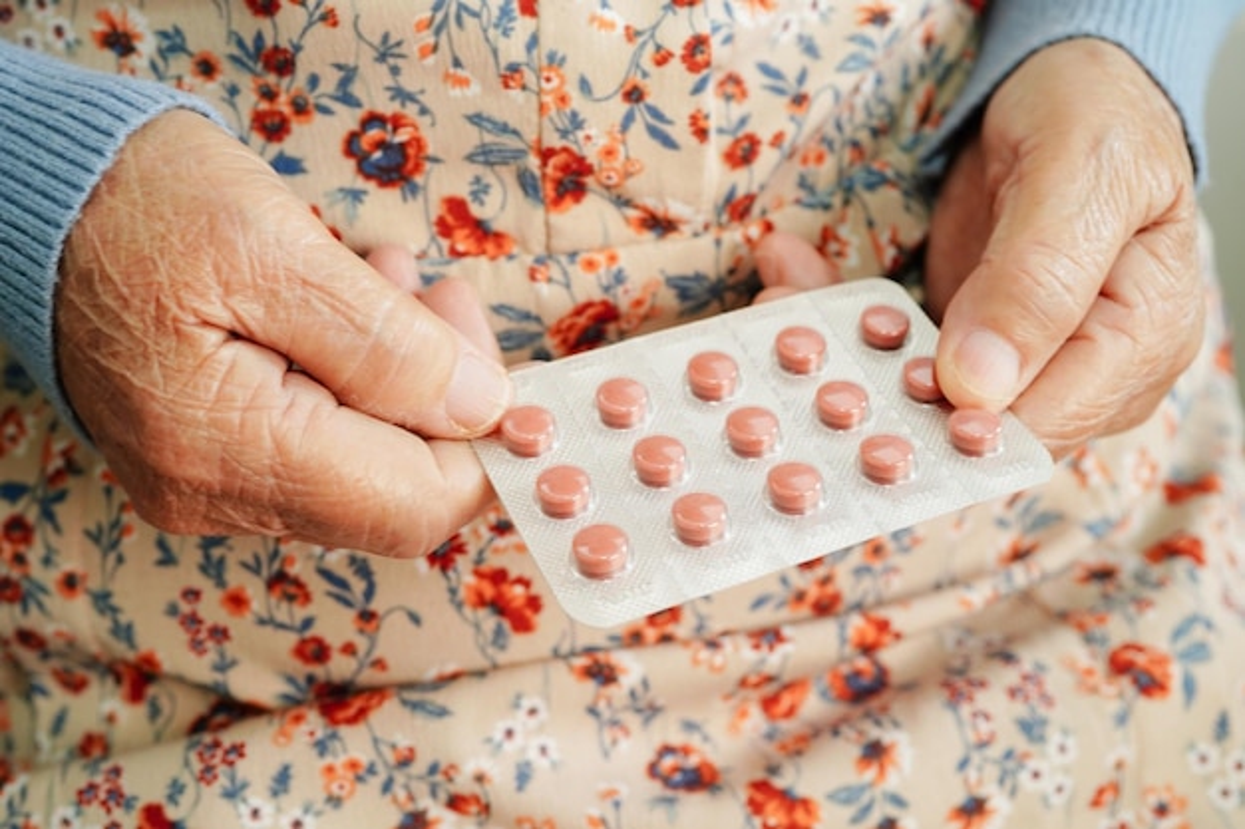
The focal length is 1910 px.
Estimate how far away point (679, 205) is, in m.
0.410
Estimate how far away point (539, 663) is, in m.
0.408
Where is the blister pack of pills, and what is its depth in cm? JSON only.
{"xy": [740, 450], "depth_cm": 38.1}
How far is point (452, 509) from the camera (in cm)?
37.1
